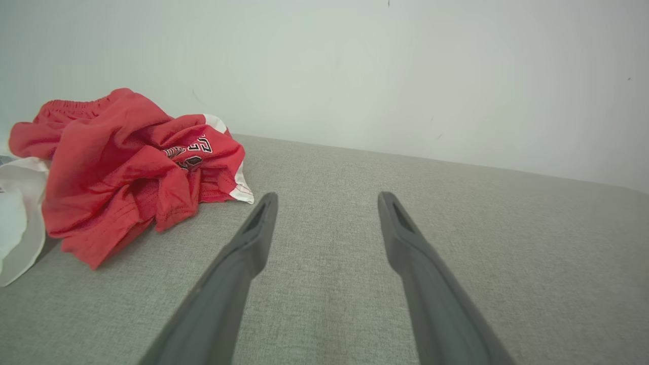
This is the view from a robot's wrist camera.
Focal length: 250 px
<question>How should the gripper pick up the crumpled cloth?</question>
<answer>Pinch a raised fold and lift gently.</answer>
<question>Please compute the straight-line distance between the surface at (200, 39) and the surface at (175, 173). [inches] Tell me briefly.</question>
<answer>That's roughly 17.4 inches.</answer>
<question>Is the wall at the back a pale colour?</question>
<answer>Yes, the wall at the back is pale.</answer>
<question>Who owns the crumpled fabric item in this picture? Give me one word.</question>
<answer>Unknown</answer>
<question>Please give distance of the spot at pixel (126, 172) from the surface at (311, 109). [inches] Tell me briefly.</question>
<answer>Roughly 16.8 inches.</answer>
<question>Depth to the surface at (317, 76), please. [inches] Tell me briefly.</question>
<answer>Around 21.1 inches.</answer>
<question>distance from camera to the spot at pixel (126, 172), in inches? Tell me briefly.</question>
<answer>8.2 inches or so.</answer>
